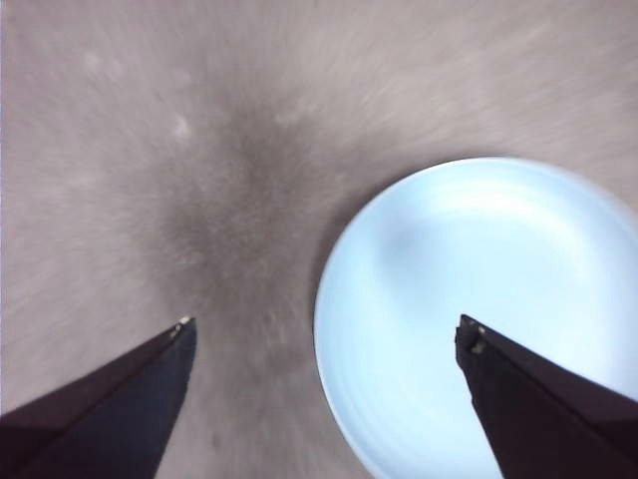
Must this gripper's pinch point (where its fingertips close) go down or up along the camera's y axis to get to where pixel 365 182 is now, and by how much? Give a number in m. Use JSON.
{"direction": "up", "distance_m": 0.065}

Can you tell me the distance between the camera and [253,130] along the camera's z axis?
12.06 inches

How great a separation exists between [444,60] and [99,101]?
0.24m

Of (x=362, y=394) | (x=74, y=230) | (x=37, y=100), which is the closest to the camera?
(x=362, y=394)

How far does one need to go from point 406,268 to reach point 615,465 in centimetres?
20.5

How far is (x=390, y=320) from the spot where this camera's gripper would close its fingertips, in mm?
144

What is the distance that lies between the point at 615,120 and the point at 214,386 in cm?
30.8

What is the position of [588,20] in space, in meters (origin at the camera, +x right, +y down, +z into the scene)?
(0.184, -0.154, 0.318)

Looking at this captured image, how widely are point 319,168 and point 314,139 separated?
21mm

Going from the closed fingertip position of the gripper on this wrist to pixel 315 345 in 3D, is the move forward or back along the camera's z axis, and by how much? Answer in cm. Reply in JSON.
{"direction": "forward", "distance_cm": 12.0}

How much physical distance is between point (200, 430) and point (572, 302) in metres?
0.23

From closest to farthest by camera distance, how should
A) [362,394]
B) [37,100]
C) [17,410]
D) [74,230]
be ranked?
1. [17,410]
2. [362,394]
3. [74,230]
4. [37,100]

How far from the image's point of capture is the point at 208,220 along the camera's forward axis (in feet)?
0.96

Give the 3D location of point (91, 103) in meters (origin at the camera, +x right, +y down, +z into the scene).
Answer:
(-0.162, -0.094, 0.313)

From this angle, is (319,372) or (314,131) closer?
(319,372)

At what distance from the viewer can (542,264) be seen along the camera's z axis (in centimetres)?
27.5

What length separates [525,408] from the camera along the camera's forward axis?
0.10 metres

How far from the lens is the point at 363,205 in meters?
0.29

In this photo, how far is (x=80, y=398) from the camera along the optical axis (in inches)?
3.40

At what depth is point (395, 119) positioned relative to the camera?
30.5 cm

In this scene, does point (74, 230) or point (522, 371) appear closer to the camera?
point (522, 371)

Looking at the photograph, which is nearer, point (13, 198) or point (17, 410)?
point (17, 410)

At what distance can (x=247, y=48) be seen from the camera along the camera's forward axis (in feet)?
1.05

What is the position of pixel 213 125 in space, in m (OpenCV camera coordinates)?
(-0.076, -0.078, 0.308)

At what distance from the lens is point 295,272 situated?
0.28 m

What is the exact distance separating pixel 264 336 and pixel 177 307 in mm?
57

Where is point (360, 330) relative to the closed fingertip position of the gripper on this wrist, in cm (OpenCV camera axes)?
(2.0, 2.7, 13.6)
